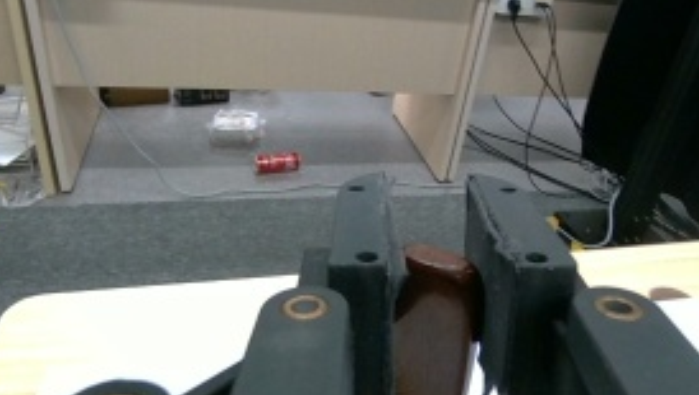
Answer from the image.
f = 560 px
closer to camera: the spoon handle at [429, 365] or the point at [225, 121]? the spoon handle at [429, 365]
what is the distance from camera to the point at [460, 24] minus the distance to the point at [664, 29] 0.22 m
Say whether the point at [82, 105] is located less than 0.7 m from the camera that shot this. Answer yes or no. no
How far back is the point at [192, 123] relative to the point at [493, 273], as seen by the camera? 2.00 m
